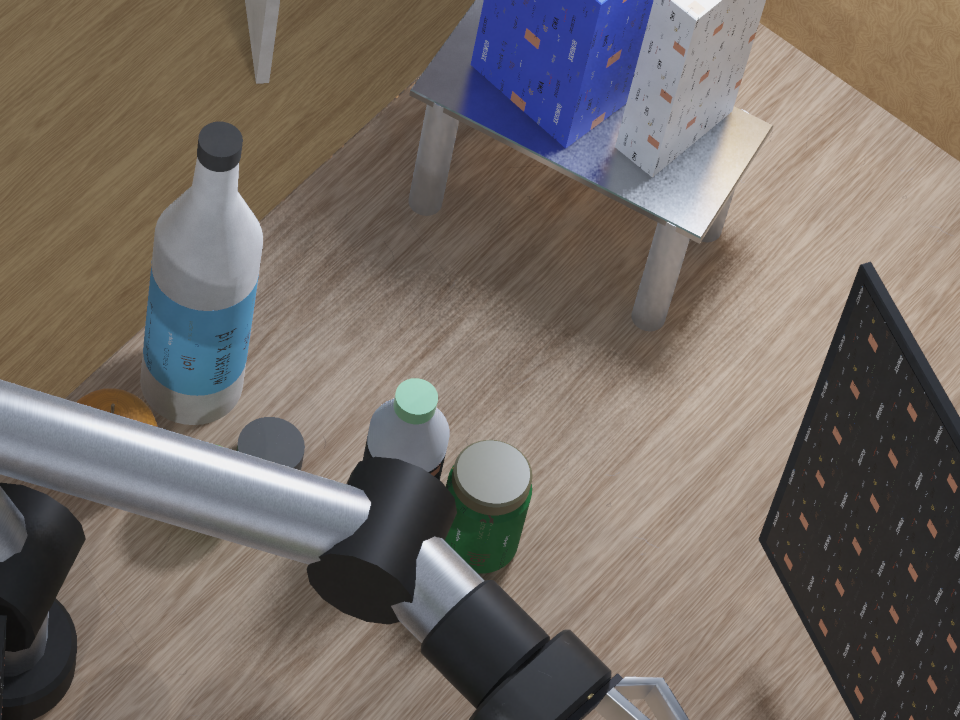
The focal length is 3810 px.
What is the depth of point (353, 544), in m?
2.536
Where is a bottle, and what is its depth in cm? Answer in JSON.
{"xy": [202, 289], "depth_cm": 265.3}
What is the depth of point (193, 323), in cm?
268.9
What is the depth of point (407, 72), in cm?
409.2
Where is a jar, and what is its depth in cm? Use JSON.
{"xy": [489, 503], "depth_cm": 268.1}
